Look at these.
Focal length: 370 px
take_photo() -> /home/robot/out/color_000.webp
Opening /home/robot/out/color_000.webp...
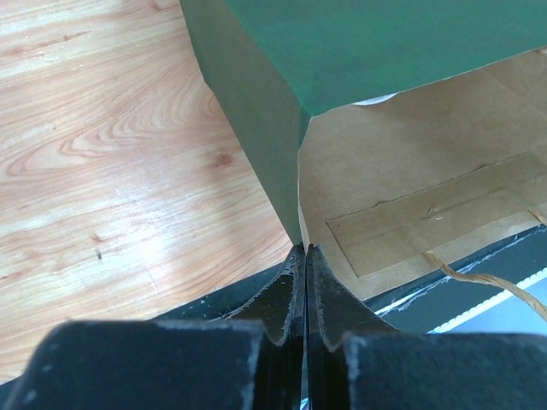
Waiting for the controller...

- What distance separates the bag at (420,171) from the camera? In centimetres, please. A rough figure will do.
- about 23 cm
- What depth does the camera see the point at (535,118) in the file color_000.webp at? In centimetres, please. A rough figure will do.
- about 24 cm
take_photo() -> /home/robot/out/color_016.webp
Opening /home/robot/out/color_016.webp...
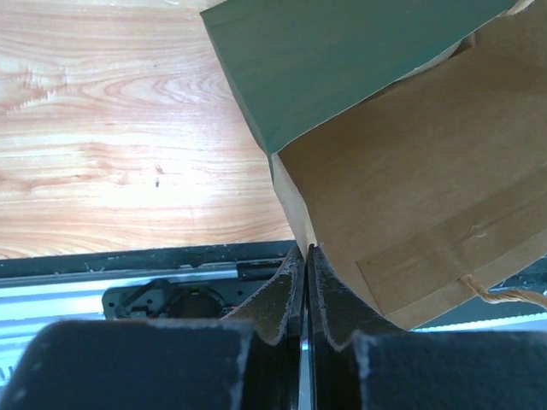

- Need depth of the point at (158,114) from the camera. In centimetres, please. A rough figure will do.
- about 36 cm
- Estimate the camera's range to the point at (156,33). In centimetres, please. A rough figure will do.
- about 34 cm
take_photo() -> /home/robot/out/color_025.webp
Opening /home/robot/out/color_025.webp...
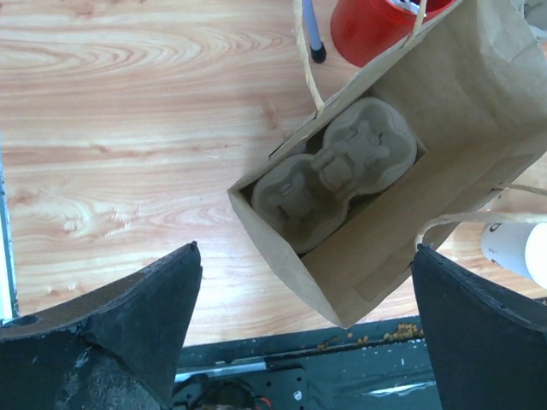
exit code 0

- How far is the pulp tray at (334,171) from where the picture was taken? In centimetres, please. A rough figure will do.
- about 45 cm
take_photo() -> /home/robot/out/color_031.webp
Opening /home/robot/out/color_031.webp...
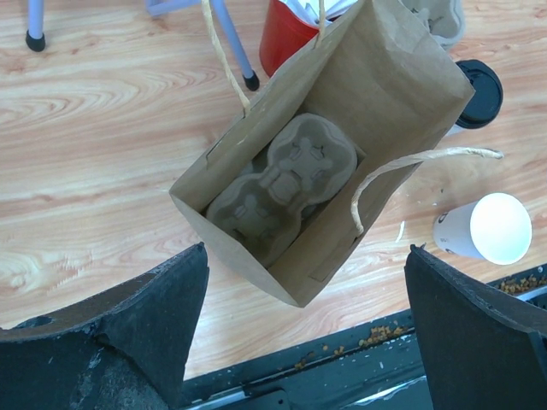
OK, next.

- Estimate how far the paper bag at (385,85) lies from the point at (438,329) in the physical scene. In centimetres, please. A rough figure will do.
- about 28 cm
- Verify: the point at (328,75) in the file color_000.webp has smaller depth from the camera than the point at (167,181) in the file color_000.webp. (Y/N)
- Y
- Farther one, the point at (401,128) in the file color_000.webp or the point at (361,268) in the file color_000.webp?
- the point at (401,128) in the file color_000.webp
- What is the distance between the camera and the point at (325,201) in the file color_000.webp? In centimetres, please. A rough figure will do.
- about 23 cm
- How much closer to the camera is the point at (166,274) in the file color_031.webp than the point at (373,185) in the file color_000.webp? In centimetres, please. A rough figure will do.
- 12 cm
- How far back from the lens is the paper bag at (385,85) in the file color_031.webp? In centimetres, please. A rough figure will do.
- about 34 cm
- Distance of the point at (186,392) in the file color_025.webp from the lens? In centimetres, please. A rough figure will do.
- about 48 cm
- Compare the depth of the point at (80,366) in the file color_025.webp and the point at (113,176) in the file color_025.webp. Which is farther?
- the point at (113,176) in the file color_025.webp
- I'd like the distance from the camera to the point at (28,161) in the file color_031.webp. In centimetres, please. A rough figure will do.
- about 48 cm
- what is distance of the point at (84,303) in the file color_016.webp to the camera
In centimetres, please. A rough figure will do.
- about 43 cm
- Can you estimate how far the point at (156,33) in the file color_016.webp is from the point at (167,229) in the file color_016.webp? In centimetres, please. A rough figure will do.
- about 19 cm
